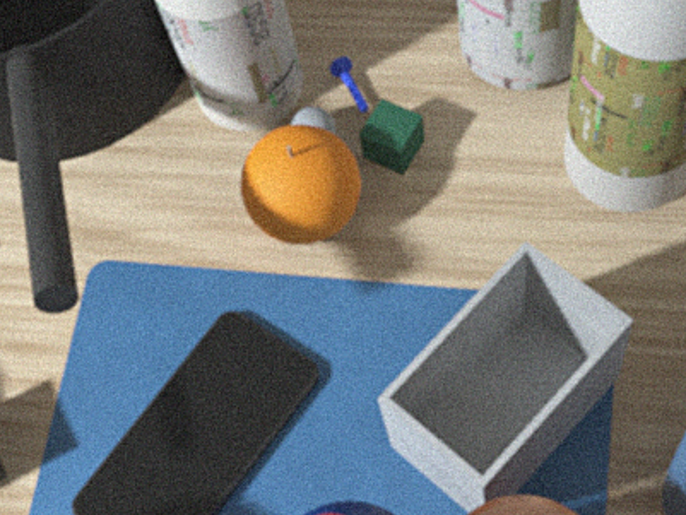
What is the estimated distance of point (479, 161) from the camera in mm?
724

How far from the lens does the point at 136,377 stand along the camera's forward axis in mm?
689

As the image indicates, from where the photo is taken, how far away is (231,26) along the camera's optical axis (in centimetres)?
66.1

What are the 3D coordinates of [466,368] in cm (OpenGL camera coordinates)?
(6.8, -6.1, -65.6)

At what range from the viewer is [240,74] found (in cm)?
70.0

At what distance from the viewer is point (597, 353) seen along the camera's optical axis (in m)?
0.577

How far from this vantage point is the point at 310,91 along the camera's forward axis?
76.1 centimetres

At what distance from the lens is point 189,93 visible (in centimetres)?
77.2

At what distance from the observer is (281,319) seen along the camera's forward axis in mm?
694

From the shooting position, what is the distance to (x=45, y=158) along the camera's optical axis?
0.609 m

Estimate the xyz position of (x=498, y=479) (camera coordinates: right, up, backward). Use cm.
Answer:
(7.5, -10.7, -57.3)
